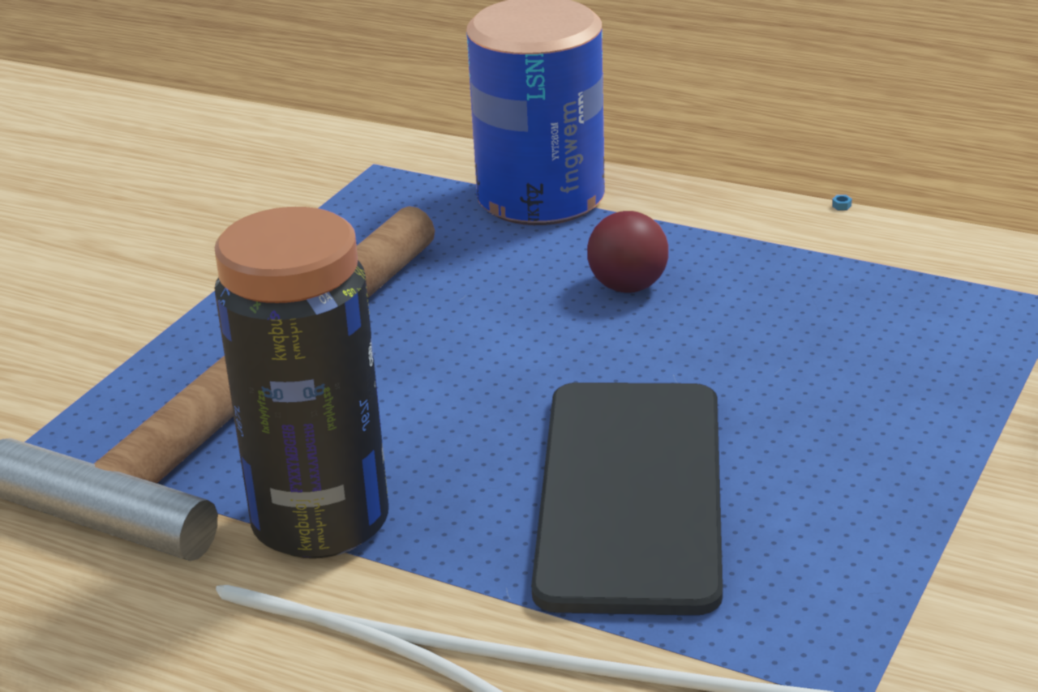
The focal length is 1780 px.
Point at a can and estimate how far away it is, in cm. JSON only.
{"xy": [537, 110], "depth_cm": 96.1}
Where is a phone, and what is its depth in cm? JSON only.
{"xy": [630, 501], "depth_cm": 76.9}
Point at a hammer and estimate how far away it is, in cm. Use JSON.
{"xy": [169, 439], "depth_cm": 80.1}
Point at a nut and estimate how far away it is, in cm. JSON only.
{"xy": [842, 202], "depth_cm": 100.1}
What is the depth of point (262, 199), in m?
1.05
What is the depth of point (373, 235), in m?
0.95
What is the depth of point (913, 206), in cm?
260.5
